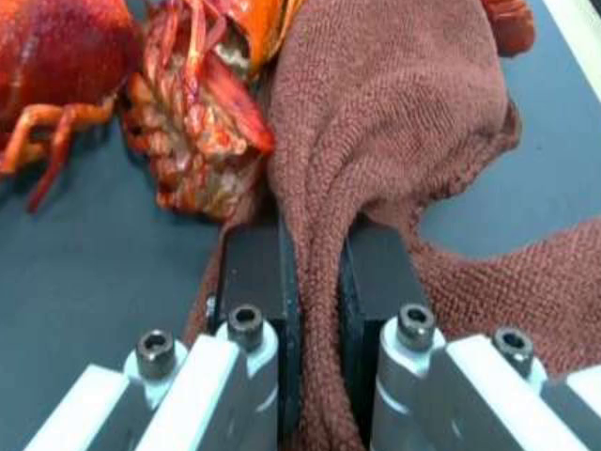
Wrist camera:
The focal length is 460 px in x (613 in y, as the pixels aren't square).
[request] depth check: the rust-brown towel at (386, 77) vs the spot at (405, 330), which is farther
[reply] The rust-brown towel at (386, 77)
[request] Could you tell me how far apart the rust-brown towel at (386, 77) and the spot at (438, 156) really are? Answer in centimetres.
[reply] Roughly 2.5 cm
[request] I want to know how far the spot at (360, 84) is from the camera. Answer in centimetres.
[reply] Roughly 13.3 cm
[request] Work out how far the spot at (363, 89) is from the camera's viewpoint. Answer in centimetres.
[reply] Roughly 12.9 cm
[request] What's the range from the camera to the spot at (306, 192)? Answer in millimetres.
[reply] Roughly 121 mm
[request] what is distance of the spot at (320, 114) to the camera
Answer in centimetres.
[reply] Roughly 12.6 cm
